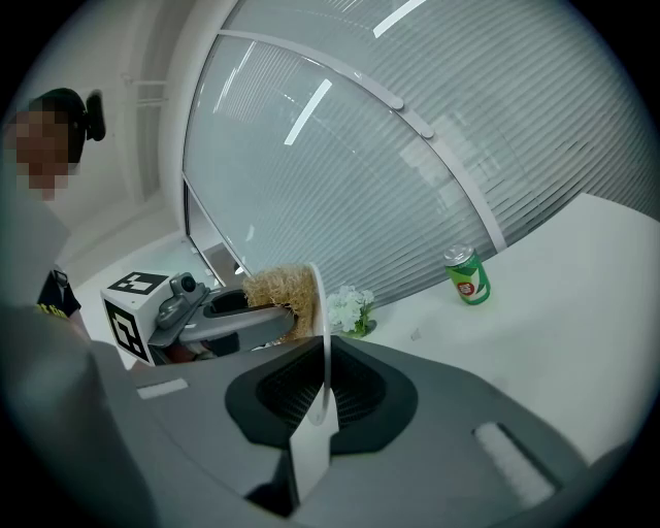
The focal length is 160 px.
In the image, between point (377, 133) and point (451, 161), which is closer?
point (451, 161)

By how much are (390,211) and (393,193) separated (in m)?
0.052

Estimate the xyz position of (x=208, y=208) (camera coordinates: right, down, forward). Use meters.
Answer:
(-0.850, -0.366, 0.919)

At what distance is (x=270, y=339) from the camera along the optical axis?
119 millimetres

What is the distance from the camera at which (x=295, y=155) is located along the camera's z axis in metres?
0.461

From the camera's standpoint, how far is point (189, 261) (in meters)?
1.480

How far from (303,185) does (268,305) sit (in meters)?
0.480

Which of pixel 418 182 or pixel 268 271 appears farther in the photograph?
pixel 418 182

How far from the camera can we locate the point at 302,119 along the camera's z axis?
0.387 meters

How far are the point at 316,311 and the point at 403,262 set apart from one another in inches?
15.97

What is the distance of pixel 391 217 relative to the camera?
0.416 m

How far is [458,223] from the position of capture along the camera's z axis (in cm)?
32.8

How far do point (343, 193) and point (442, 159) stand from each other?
0.282m

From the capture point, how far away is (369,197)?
0.421 meters

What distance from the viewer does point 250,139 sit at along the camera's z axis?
0.508 meters

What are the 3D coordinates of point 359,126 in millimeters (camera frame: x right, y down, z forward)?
(84, -358, 336)
